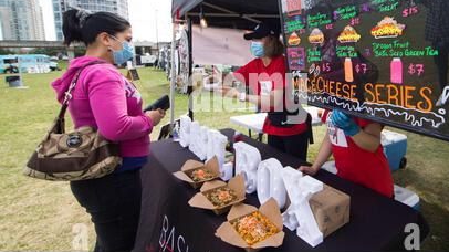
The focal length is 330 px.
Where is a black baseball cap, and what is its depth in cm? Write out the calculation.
Pixel: (263, 31)
Edge pixels: (243, 35), (280, 29)
Apparent size = sqrt((280 - 243)**2 + (35 - 29)**2) = 37 px
True size ~ 22.9 cm
Distance = focal length * true size / apparent size = 330 * 22.9 / 37 = 204.2 cm
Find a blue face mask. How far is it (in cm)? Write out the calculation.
Pixel: (124, 52)
Edge pixels: (117, 64), (128, 42)
Apparent size = sqrt((128 - 117)**2 + (64 - 42)**2) = 25 px
True size ~ 11.4 cm
Distance = focal length * true size / apparent size = 330 * 11.4 / 25 = 150.5 cm
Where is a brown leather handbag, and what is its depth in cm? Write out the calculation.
Pixel: (73, 150)
Edge pixels: (42, 179), (102, 62)
Apparent size = sqrt((102 - 42)**2 + (179 - 62)**2) = 131 px
True size ~ 49.2 cm
Distance = focal length * true size / apparent size = 330 * 49.2 / 131 = 123.9 cm
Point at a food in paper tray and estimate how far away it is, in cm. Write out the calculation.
Pixel: (254, 228)
Edge pixels: (231, 223), (278, 231)
Apparent size = sqrt((278 - 231)**2 + (231 - 223)**2) = 48 px
True size ~ 16.1 cm
Distance = focal length * true size / apparent size = 330 * 16.1 / 48 = 110.7 cm
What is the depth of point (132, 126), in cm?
123.8
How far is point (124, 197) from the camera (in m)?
1.35
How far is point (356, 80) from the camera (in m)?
1.19
